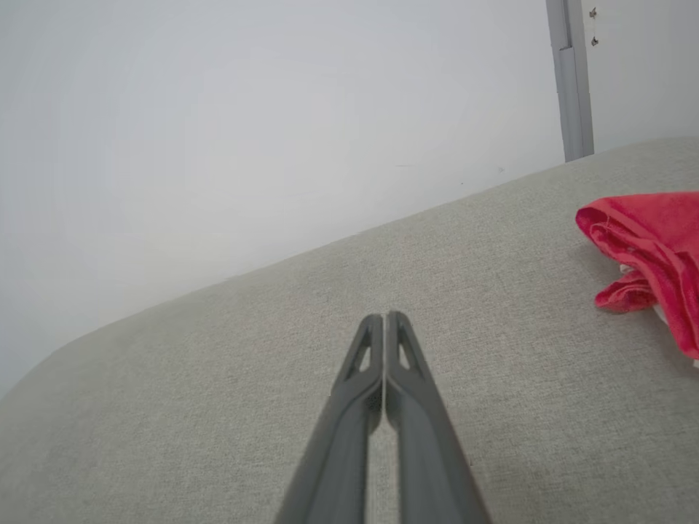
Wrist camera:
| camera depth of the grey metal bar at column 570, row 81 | 20.0 inches |
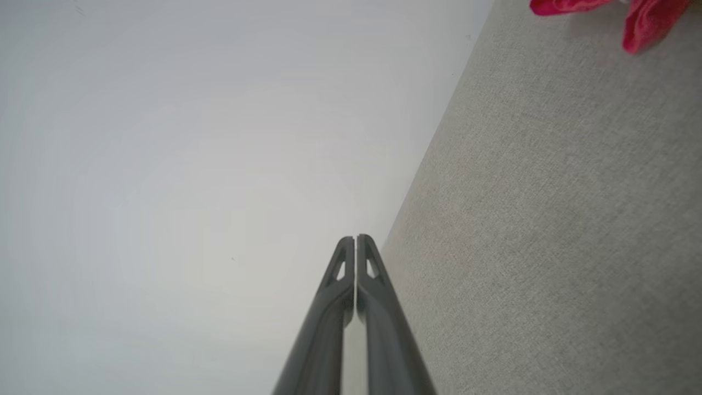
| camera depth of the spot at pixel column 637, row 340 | 4.7 inches |
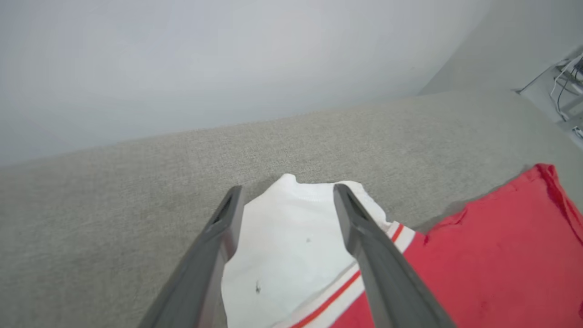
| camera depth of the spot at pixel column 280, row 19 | 11.4 inches |
